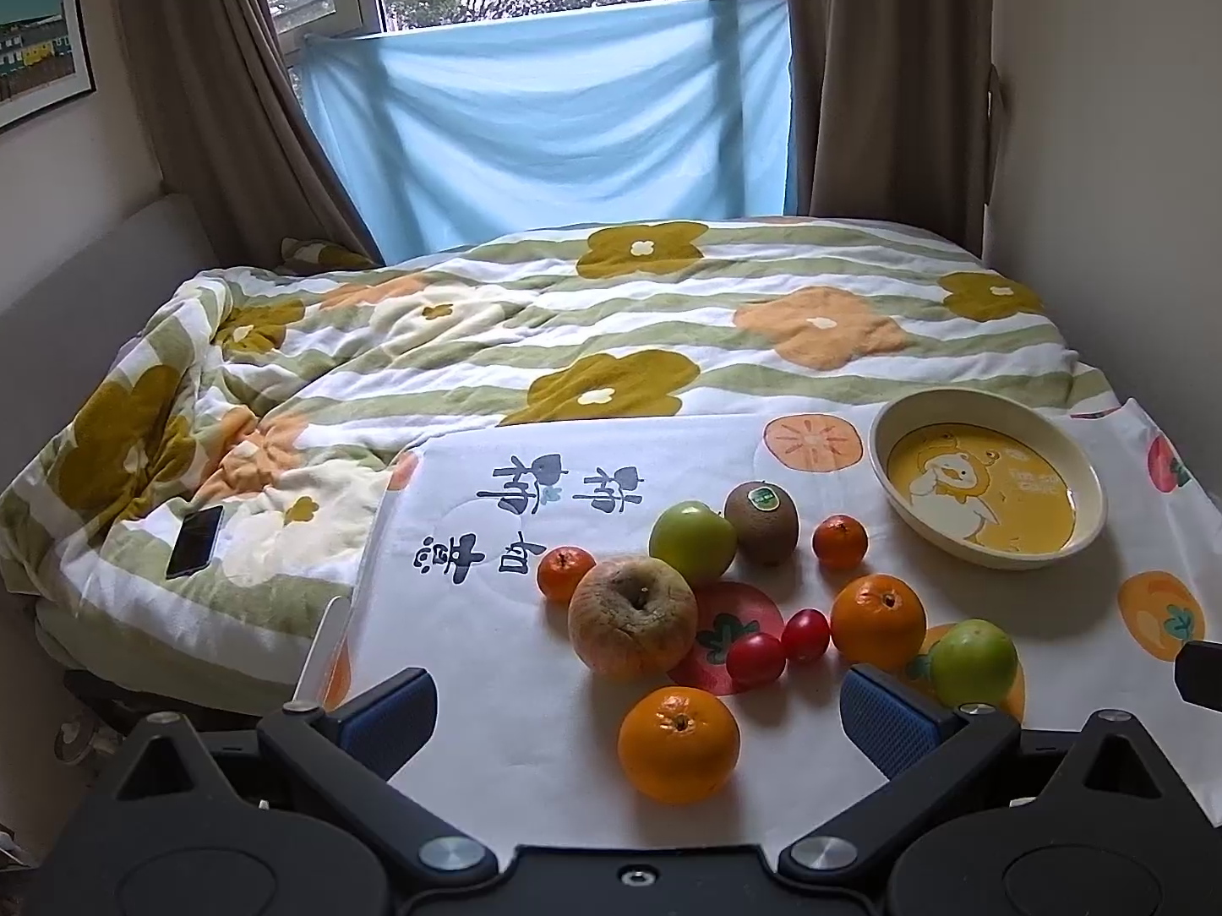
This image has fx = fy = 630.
After a horizontal flip of the picture, which one should I tell a viewer is the leftmost, the phone or the kiwi?
Answer: The kiwi
Sweeping your eyes across from the left edge, would the phone be seen before or after the midpoint?
Answer: Before
